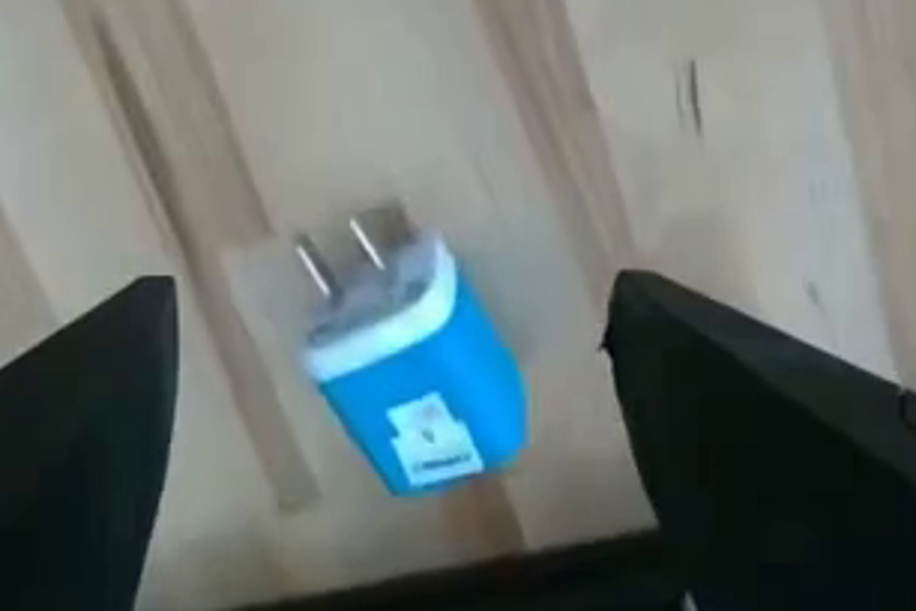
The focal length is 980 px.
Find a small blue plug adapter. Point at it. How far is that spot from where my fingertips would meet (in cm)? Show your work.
Where the fingertips would meet: pixel (419, 334), depth ≈ 10.9 cm
Small blue plug adapter: pixel (411, 372), depth ≈ 18.6 cm
Ahead = object depth − fingertip depth = 18.6 − 10.9 = 7.7 cm
Right of the fingertips ≈ 0.6 cm
Down from the fingertips ≈ 2.0 cm
Straight-line distance = √(ahead² + right² + down²) = √(7.7² + 0.6² + 2.0²) = 8.0 cm
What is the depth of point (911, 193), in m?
0.195
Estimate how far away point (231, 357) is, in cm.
23.0
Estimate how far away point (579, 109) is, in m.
0.198
